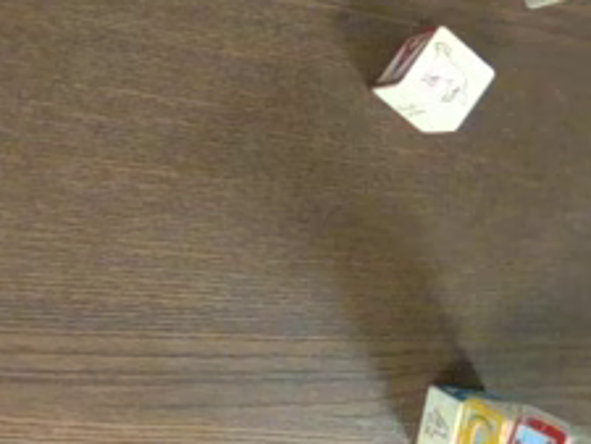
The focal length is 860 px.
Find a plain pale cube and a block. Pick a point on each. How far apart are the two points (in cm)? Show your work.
Plain pale cube: pixel (442, 408), depth ≈ 35.9 cm
Block: pixel (437, 77), depth ≈ 33.1 cm
Difference across the image ≈ 13.5 cm
Depth difference = 35.9 − 33.1 = 2.8 cm
Distance = √(difference across the image² + depth difference²) = √(13.5² + 2.8²) = 13.8 cm
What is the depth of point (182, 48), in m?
0.340
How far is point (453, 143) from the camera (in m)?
0.369
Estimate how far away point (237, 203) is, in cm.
35.0
